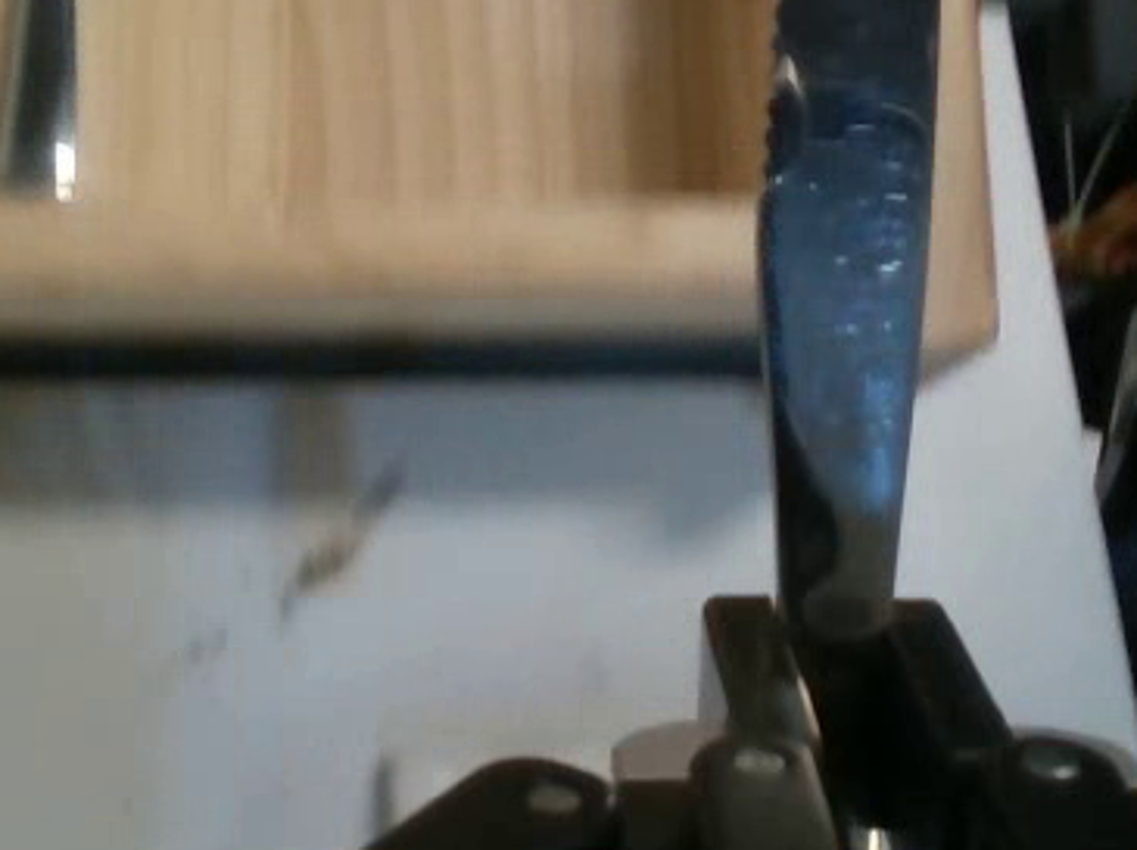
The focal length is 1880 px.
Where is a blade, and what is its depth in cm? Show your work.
Position in the image: (845, 197)
Edge pixels: (771, 140), (929, 149)
Size in the image = sqrt((929 - 771)**2 + (149 - 140)**2) = 158 px
Physical size ~ 1.4 cm
Distance from the camera = focal length * physical size / size in the image = 1880 * 1.4 / 158 = 16.7 cm
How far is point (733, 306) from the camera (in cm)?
37.4
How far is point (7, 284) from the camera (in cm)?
34.5
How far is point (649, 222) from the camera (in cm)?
36.4
